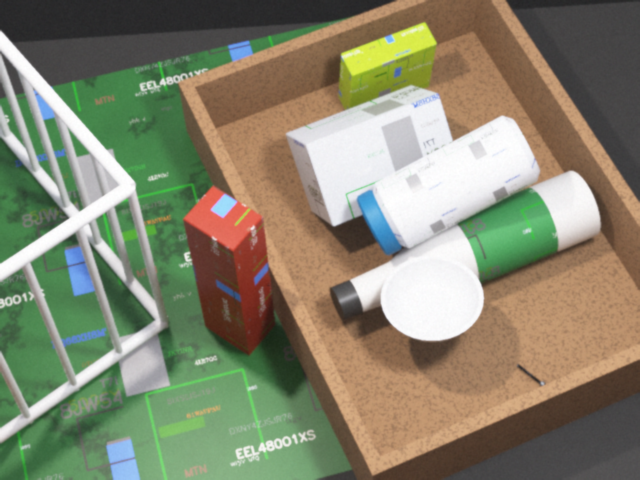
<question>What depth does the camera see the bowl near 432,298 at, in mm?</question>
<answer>1193 millimetres</answer>
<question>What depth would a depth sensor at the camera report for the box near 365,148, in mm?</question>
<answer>1221 millimetres</answer>
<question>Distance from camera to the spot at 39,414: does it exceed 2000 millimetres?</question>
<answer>no</answer>
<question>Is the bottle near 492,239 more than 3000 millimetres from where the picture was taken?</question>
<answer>no</answer>
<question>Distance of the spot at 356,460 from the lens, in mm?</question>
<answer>1135 millimetres</answer>
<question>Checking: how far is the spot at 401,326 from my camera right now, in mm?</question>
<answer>1168 millimetres</answer>
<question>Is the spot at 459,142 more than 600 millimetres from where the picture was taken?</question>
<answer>yes</answer>
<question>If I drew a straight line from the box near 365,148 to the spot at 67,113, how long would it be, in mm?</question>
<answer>265 millimetres</answer>
